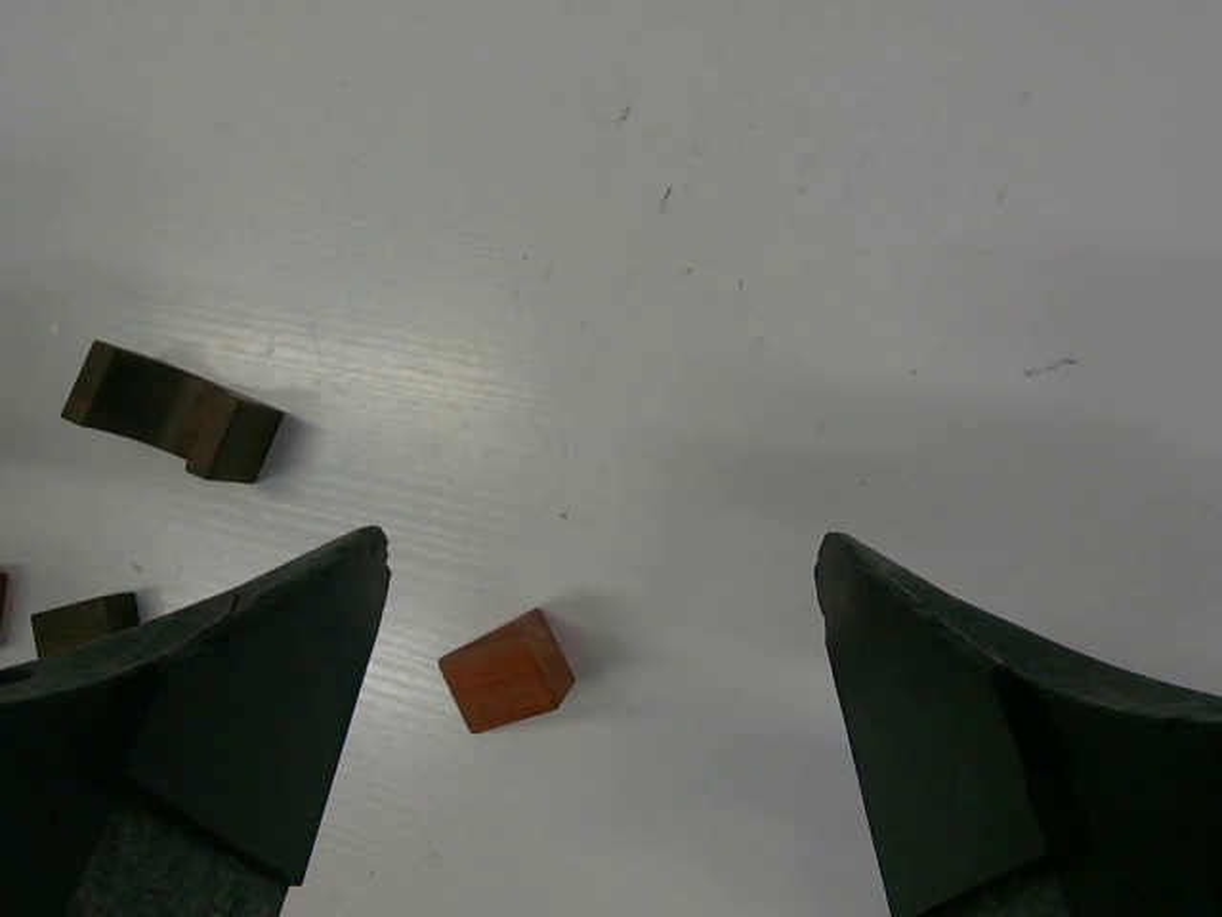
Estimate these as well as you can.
**Question:** Can I get the width of the arched dark block at [174, 409]? (Unit: centimetres)
**Answer:** 2.9 centimeters

**Question:** What is the longest dimension of the reddish-brown cube? (Unit: centimetres)
**Answer:** 4.2 centimeters

**Question:** Looking at the reddish-brown cube, how wide is it? (Unit: centimetres)
**Answer:** 2.9 centimeters

**Question:** The reddish-brown cube at [506, 669] to the small dark block at [83, 619], how far? (Unit: centimetres)
**Answer:** 15.9 centimeters

